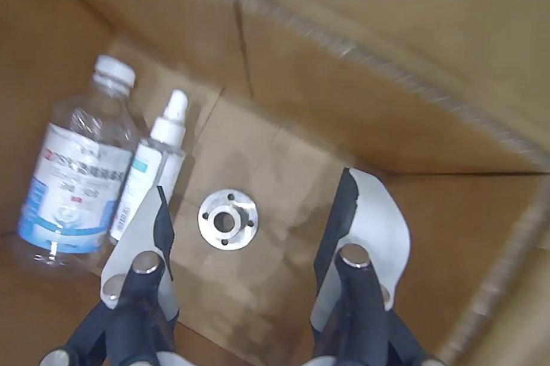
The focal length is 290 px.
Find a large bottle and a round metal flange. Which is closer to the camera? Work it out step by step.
Large bottle: pixel (92, 137), depth ≈ 21.6 cm
Round metal flange: pixel (227, 218), depth ≈ 26.8 cm
Compare the depths: 21.6 < 26.8
Answer: large bottle
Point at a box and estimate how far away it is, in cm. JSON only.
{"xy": [290, 11], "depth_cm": 10.2}
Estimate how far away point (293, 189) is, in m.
0.26
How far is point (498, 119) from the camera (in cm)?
9.7
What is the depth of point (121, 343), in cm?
6.6
